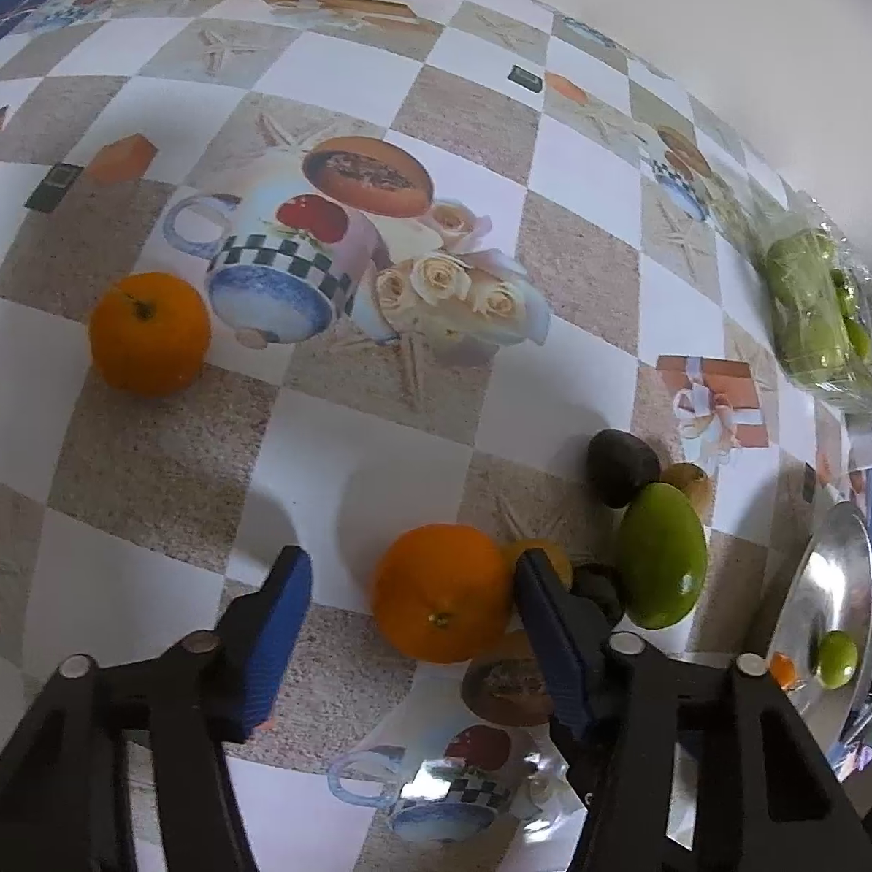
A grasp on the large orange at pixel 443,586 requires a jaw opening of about 3.8 cm.
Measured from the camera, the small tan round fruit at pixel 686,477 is 15.5 cm away.
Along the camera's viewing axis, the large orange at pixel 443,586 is 10.8 cm out.
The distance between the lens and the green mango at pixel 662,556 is 13.0 cm.
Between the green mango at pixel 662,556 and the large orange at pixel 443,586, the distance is 7.9 cm.
